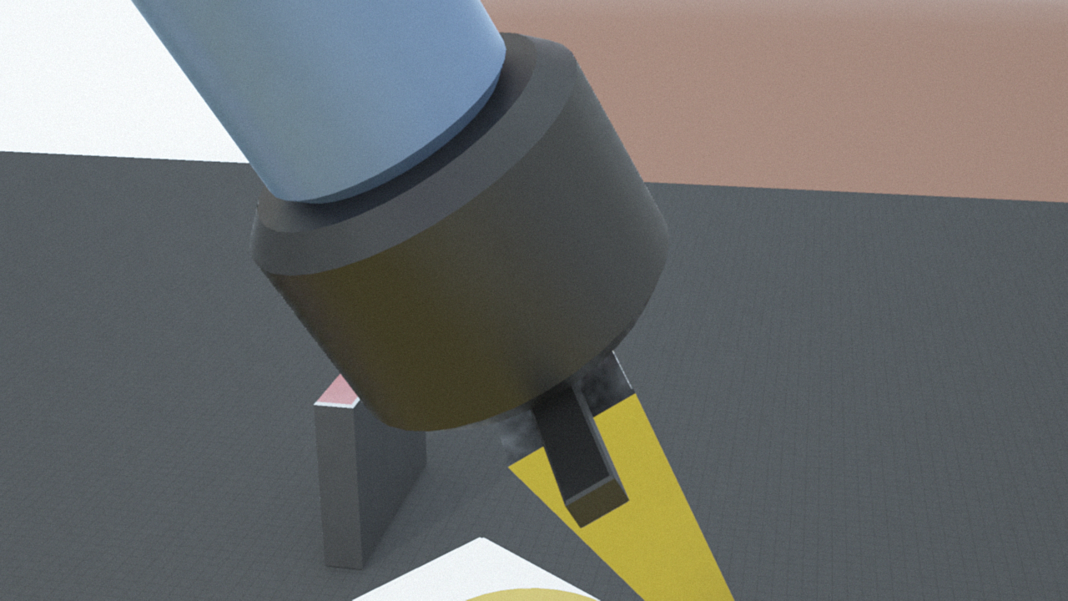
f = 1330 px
As seen in the photo, which lies farther from the camera: pixel (573, 456) or pixel (370, 494)?
1: pixel (370, 494)
2: pixel (573, 456)
Answer:
1
As seen in the photo, which lies farther from the camera: pixel (504, 223) or pixel (154, 413)?
1: pixel (504, 223)
2: pixel (154, 413)
Answer:
2
As seen in the photo, which lies farther from the camera: pixel (424, 395) or pixel (683, 487)?
1: pixel (424, 395)
2: pixel (683, 487)
Answer:
2
Tell me if pixel (294, 330) is beyond 5 ft from the camera.
1: Yes
2: No
Answer:
1
How far is pixel (573, 456) away from pixel (154, 413)?
1: 5.7 ft
2: 3.4 ft
3: 9.5 ft
Answer:
3
